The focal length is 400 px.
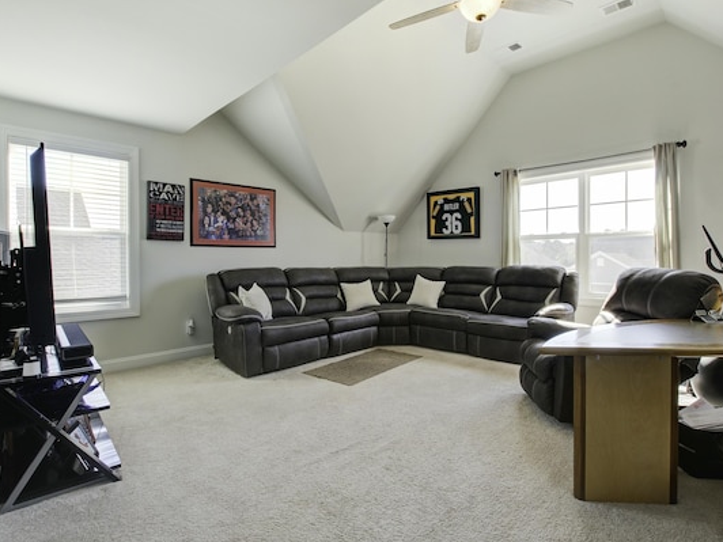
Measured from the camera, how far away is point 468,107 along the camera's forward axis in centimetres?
512

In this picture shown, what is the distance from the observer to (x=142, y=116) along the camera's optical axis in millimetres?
3766

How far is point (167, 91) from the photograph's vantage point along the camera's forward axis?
3.22 metres

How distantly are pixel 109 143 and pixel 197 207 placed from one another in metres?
0.95

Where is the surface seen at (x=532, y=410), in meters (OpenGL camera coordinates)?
(1.19, -0.98, -2.71)

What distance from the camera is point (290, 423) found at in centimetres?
263

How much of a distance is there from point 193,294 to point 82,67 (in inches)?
91.4

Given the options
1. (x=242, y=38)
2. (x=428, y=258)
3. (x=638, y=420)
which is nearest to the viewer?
(x=638, y=420)

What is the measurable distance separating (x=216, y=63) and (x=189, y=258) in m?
2.25

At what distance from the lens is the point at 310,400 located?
3.04 m

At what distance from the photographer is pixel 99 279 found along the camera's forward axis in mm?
3912

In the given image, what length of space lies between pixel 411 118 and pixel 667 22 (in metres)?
2.73

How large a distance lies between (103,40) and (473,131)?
4373 millimetres

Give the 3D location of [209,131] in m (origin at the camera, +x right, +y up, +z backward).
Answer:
(-1.67, 1.55, -4.53)

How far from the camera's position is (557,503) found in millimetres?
1685

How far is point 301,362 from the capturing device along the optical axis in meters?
3.97

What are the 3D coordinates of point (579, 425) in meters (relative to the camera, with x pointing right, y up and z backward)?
(0.98, -0.69, -1.73)

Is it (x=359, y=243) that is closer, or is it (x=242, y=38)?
(x=242, y=38)

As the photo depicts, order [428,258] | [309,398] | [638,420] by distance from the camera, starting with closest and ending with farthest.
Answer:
[638,420] → [309,398] → [428,258]

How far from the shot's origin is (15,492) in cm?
182

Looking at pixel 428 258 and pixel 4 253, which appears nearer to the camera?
pixel 4 253

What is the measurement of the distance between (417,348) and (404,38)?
3.29 m

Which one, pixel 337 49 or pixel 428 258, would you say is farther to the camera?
pixel 428 258
